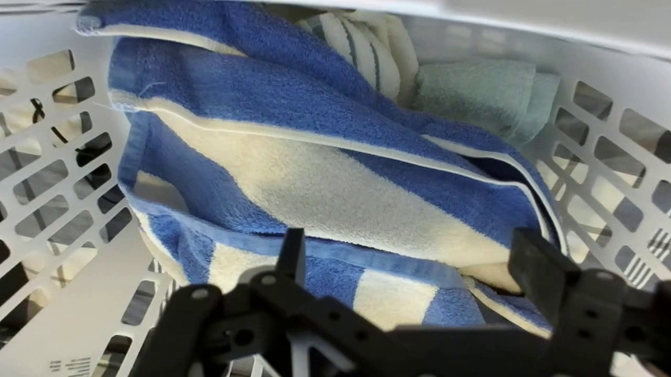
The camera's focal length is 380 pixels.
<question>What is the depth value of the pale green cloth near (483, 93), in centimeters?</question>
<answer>around 35.6 cm</answer>
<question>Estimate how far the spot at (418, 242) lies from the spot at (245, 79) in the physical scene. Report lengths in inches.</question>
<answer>around 7.0 in</answer>
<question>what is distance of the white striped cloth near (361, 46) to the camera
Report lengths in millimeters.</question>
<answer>around 291 mm</answer>
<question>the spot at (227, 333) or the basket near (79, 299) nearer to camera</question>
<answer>the spot at (227, 333)</answer>
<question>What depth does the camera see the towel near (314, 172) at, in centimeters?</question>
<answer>around 28.7 cm</answer>
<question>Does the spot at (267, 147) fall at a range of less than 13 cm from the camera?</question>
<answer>no</answer>
